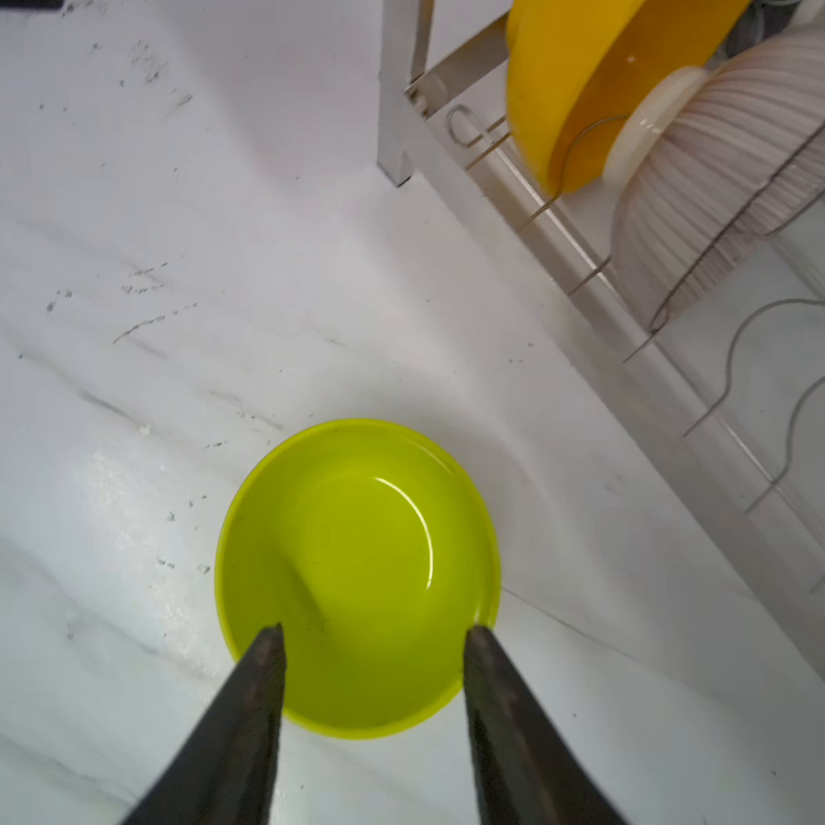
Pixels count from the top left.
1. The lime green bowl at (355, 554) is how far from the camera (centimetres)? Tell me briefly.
Looks like 22.8 centimeters.
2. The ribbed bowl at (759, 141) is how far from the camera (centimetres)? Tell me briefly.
Looks like 13.8 centimeters.
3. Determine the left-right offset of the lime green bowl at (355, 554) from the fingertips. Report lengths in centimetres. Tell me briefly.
About 0.4 centimeters left, I think.
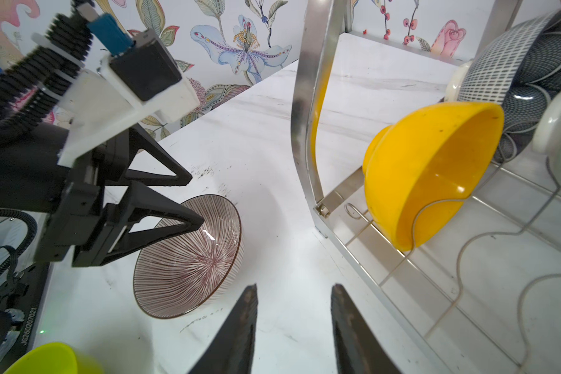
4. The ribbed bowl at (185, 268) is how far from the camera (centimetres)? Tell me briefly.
Looks like 24.0 centimeters.
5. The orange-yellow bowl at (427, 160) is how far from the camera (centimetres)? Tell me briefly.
Looks like 11.5 centimeters.
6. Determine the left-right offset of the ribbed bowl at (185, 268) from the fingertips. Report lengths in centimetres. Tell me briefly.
About 11.9 centimeters left, I think.
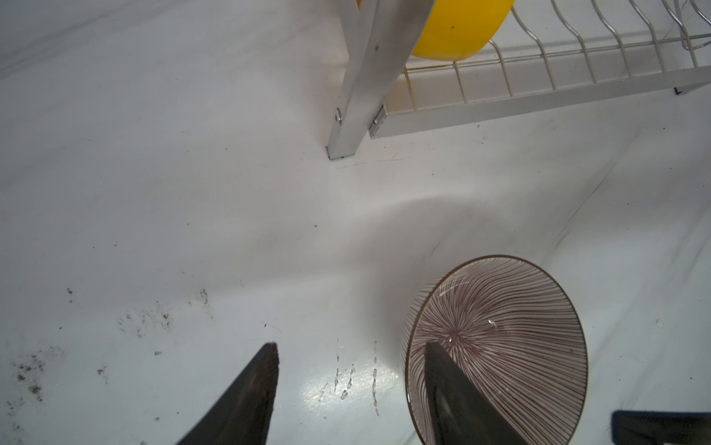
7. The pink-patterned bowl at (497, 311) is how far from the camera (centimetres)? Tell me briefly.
Looks like 18.3 centimeters.
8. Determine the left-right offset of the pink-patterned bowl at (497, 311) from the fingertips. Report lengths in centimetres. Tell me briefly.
About 10.8 centimeters right, I think.
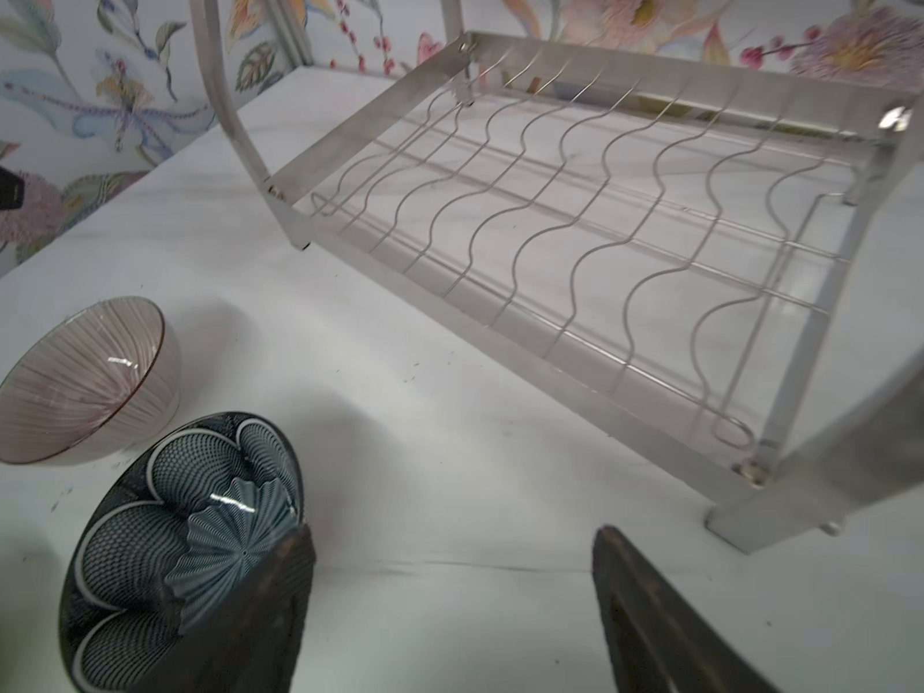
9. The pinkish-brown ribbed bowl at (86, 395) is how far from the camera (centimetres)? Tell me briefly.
Looks like 28.7 centimeters.
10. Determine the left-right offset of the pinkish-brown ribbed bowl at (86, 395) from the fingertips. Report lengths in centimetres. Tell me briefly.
About 26.5 centimeters left, I think.
